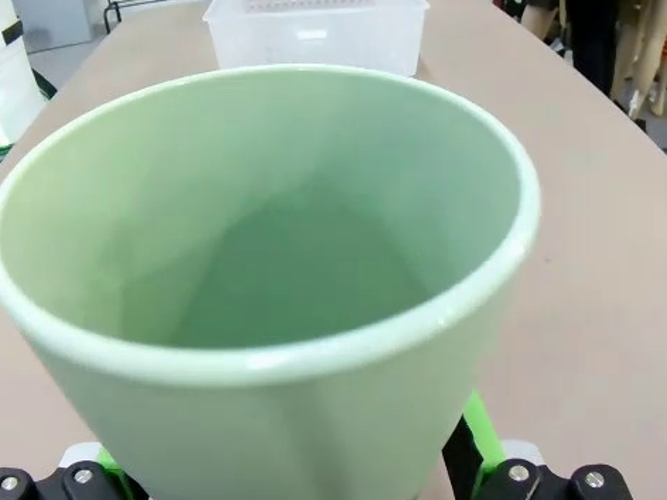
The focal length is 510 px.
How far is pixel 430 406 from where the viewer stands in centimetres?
6.5

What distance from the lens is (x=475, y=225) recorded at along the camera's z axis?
0.312 feet

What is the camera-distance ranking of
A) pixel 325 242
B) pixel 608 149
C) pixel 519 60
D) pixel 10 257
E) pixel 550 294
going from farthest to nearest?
pixel 519 60 > pixel 608 149 > pixel 550 294 > pixel 325 242 > pixel 10 257

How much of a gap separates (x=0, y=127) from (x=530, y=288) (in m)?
0.733

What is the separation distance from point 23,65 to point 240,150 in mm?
738

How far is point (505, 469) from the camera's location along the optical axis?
91 mm

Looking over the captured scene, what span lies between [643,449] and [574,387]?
4.7 cm

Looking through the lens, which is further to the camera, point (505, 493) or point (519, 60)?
point (519, 60)

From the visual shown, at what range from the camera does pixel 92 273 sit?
3.65 inches

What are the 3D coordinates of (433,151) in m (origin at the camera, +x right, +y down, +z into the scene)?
(0.020, -0.020, 0.102)

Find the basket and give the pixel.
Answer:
(320, 12)

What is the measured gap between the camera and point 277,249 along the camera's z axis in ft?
0.416

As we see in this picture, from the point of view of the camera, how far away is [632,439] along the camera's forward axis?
198 millimetres

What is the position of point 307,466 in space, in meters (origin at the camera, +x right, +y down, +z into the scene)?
(-0.003, 0.029, 0.064)

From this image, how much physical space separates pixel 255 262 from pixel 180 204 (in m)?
0.026

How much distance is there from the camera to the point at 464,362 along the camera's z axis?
65mm

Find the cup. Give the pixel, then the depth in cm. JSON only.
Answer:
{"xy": [264, 274], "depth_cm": 13.0}

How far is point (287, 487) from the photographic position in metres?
0.067
